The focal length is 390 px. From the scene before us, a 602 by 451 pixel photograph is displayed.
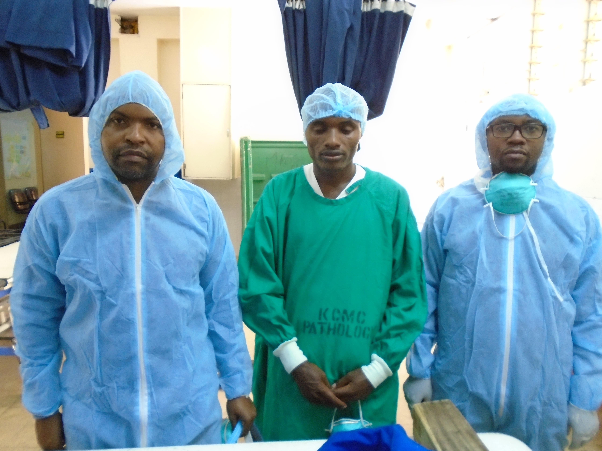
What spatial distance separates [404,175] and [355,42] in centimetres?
149

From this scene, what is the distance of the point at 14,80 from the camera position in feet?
7.73

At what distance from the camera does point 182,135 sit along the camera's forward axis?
345 centimetres

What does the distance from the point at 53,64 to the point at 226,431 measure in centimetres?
237

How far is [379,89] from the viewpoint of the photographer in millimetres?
2490

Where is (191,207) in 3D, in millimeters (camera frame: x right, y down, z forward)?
(-298, -49, 1060)

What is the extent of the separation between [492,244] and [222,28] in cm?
298

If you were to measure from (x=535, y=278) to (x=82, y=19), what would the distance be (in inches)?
104

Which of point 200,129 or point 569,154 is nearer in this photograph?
point 569,154

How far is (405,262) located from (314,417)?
53 cm

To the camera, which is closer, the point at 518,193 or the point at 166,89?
the point at 518,193

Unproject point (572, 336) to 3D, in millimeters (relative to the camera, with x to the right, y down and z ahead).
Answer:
(867, 355, 1241)

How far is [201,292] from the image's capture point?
3.38 feet

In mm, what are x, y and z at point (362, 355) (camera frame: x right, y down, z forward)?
(175, 372, 1107)

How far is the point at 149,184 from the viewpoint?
40.3 inches

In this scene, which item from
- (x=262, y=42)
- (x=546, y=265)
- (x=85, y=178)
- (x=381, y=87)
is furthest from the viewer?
(x=262, y=42)

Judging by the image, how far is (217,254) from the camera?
42.7 inches

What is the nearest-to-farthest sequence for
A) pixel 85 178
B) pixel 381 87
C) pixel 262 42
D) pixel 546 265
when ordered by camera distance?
pixel 85 178 < pixel 546 265 < pixel 381 87 < pixel 262 42

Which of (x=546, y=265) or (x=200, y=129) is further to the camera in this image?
(x=200, y=129)

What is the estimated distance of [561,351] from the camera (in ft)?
3.89

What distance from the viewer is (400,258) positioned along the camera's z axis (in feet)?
3.84

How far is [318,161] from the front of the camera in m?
1.15

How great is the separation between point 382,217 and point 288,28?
1725 millimetres
